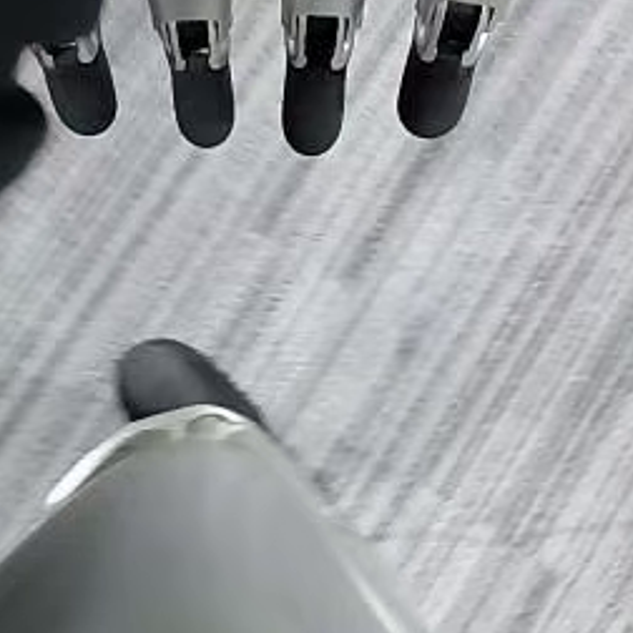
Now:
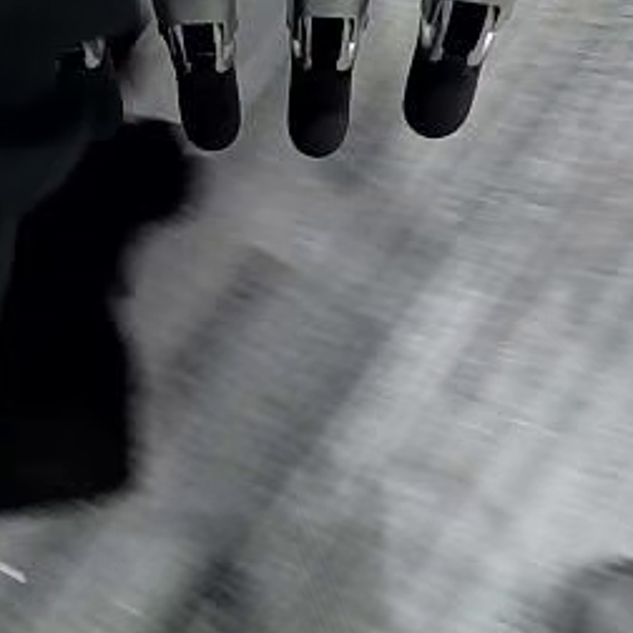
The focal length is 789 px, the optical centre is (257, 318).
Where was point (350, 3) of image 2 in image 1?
on the gripper
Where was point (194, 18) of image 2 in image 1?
on the gripper
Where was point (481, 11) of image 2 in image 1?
on the gripper
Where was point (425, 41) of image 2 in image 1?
on the gripper
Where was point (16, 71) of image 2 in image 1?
on the gripper
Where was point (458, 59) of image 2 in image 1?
on the gripper
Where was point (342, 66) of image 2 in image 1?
on the gripper
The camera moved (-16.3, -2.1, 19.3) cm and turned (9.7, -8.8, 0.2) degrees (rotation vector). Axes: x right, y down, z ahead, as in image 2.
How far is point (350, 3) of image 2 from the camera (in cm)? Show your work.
Match in image 1: it moves with the camera, so can't triangulate
Depth ≈ 15.2 cm
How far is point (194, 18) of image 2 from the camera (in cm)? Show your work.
Match in image 1: it moves with the camera, so can't triangulate
Depth ≈ 15.3 cm
